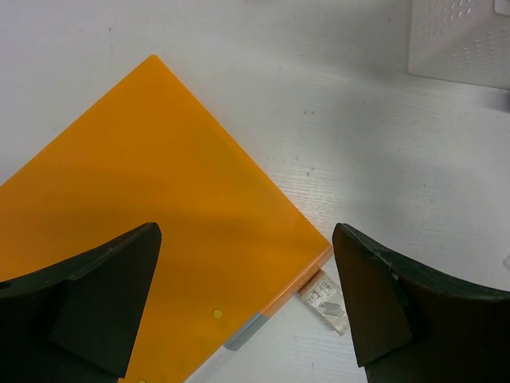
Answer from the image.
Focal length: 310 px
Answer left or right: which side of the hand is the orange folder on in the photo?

left

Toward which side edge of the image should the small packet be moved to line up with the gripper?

left

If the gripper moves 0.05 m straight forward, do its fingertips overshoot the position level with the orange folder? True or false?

false

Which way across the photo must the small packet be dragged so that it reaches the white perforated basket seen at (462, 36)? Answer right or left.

right

